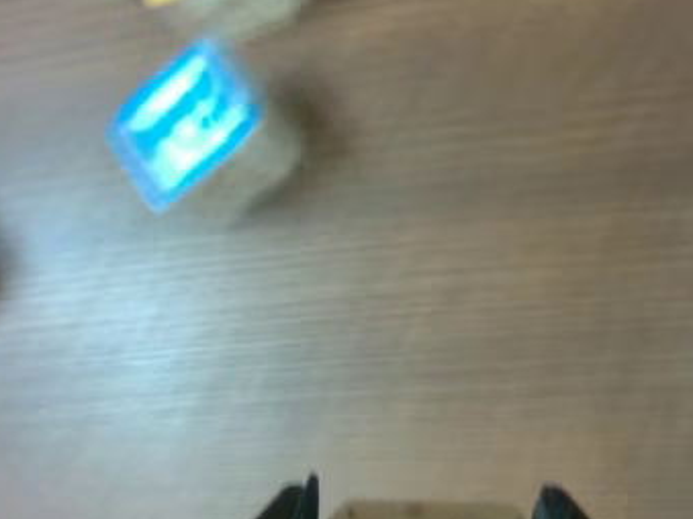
[request] i need the depth for the surface at column 552, row 319
I need it in mm. No need to be exact.
[reply] 170
[request] From the viewpoint of this shot, is the surface at column 274, row 13 under 80 millimetres away? (yes/no)
[reply] No
[request] Tell me the distance between the surface at column 495, row 438 and the surface at column 50, row 254. I need it in mm. No need to be exact.
[reply] 148
[request] Is the surface at column 495, row 438 nearer than 100 millimetres to the camera or not? (yes/no)
[reply] No
